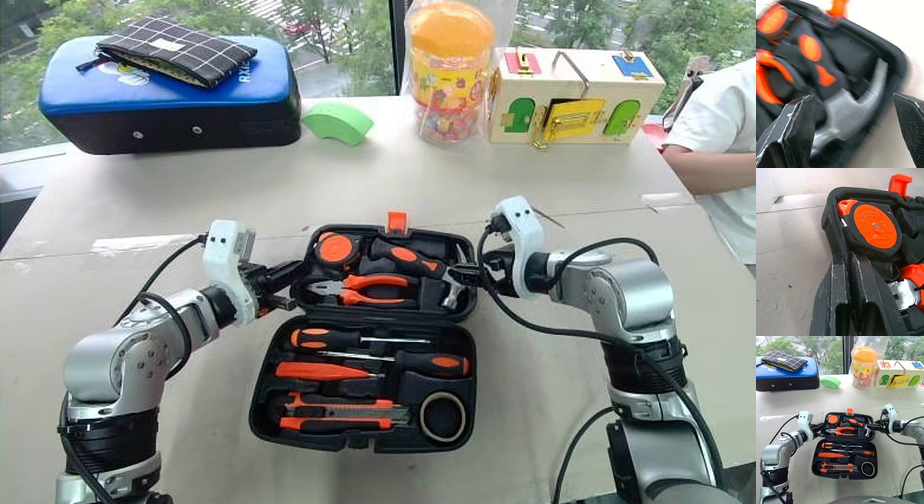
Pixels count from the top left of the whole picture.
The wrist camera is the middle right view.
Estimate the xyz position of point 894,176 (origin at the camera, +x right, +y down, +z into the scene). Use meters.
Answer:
(0.062, -0.086, 0.158)

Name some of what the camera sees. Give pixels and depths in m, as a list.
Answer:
- tape measure (873,227): 0.095 m

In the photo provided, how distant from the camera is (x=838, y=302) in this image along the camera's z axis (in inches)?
2.08

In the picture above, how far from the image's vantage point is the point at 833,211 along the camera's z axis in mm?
92

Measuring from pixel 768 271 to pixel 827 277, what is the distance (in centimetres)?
5.2

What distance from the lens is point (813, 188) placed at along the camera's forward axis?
0.142 meters

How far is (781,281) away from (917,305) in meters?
0.088

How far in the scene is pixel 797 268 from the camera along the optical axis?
9.9cm

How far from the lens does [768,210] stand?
0.376 feet

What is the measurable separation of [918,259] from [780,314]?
0.331ft

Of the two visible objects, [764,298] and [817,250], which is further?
[817,250]

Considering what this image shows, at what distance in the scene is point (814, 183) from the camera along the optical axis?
0.481 ft

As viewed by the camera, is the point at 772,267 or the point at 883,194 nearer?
the point at 772,267

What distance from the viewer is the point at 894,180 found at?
158mm

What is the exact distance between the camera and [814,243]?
0.113 meters

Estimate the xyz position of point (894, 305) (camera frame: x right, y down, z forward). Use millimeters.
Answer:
(21, 21, 53)

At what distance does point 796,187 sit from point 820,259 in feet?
0.265

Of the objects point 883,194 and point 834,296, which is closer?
point 834,296
